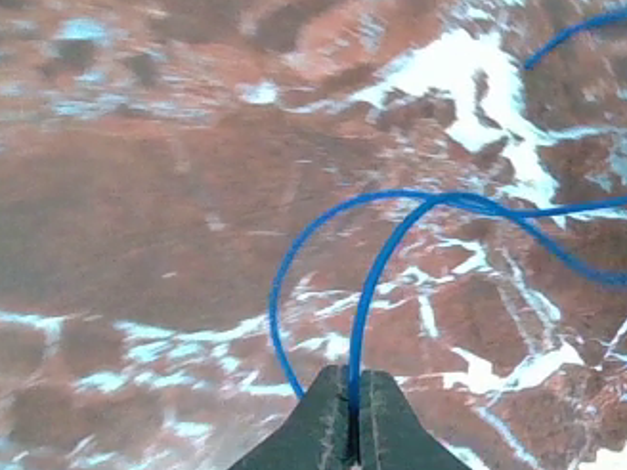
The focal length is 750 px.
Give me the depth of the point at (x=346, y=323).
about 24.2 cm

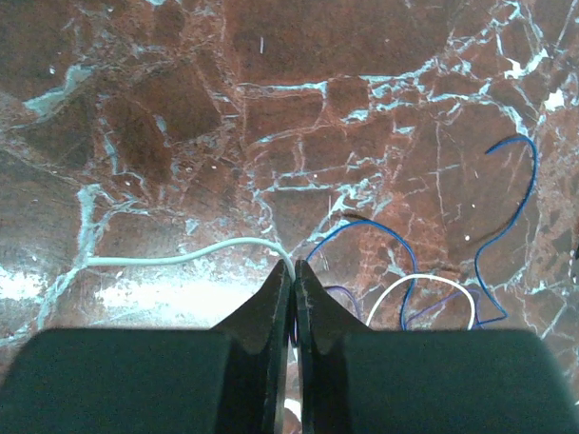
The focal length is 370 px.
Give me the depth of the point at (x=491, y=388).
about 3.0 cm

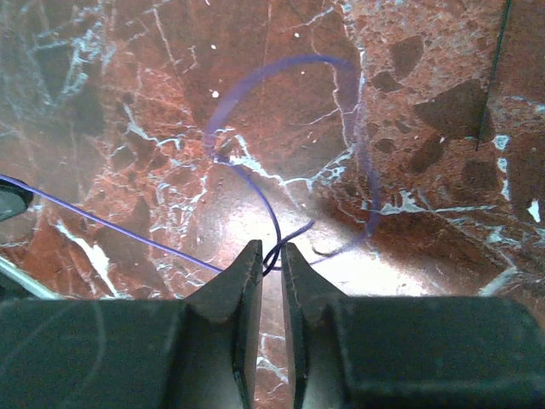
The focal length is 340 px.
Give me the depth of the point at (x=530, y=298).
about 14.1 cm

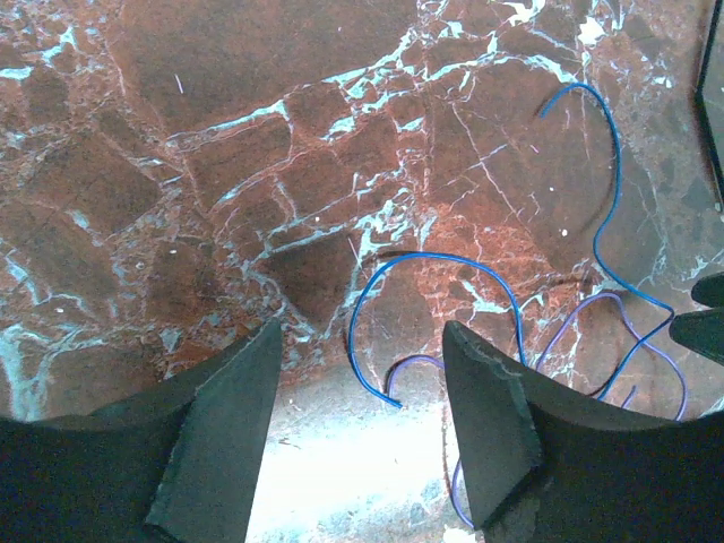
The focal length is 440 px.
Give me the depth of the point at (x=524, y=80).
about 23.4 cm

